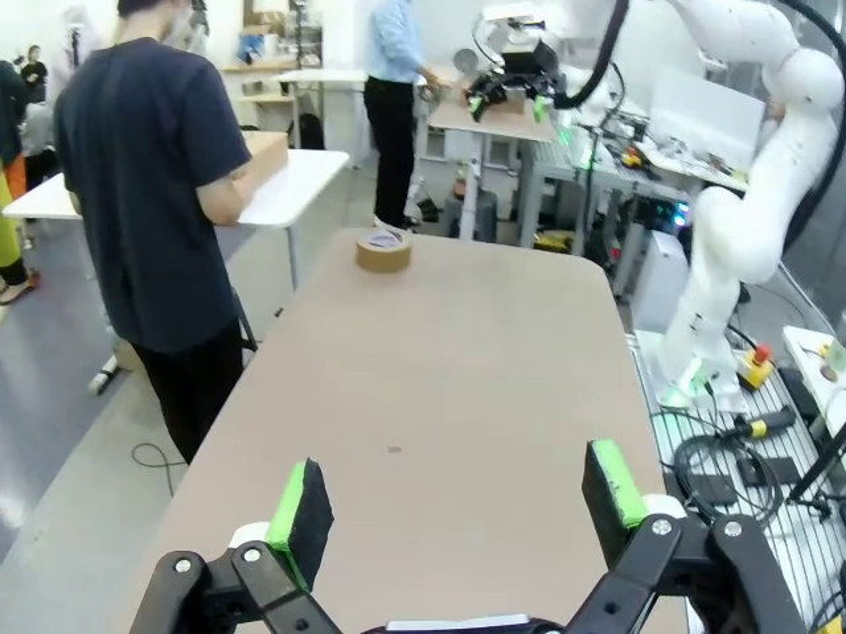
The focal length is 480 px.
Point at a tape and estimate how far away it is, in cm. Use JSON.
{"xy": [386, 252], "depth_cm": 88.0}
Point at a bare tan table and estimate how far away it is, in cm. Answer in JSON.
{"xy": [436, 383], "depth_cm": 67.7}
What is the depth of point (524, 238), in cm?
234.7
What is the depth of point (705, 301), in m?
0.791
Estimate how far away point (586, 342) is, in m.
0.774
